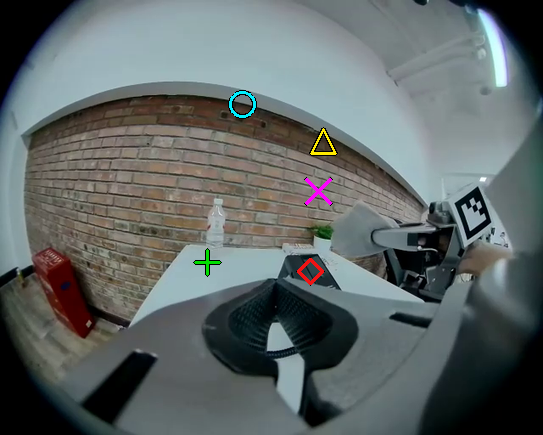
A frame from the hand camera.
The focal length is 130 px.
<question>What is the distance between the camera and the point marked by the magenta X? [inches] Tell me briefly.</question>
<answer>Approximately 28.1 inches.</answer>
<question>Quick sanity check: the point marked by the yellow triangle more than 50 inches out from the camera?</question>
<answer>no</answer>
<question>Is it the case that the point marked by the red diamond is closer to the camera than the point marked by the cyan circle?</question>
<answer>yes</answer>
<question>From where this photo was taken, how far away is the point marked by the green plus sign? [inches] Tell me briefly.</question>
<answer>16.7 inches, roughly.</answer>
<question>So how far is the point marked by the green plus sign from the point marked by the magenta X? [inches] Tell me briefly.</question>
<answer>About 25.9 inches, straight-line.</answer>
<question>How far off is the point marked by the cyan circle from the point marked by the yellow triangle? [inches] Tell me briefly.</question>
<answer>approx 19.6 inches</answer>
